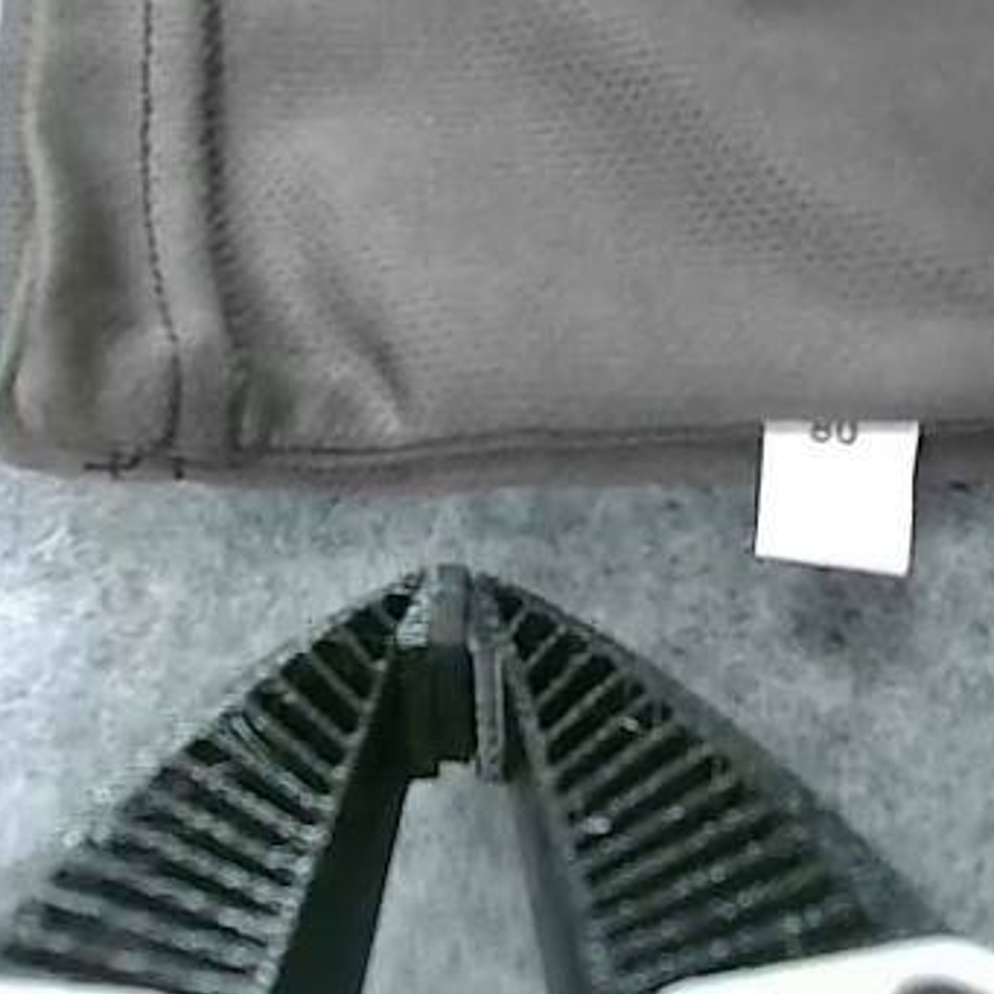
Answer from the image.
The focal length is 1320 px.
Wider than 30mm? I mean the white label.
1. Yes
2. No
2
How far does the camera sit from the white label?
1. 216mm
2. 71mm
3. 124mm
3
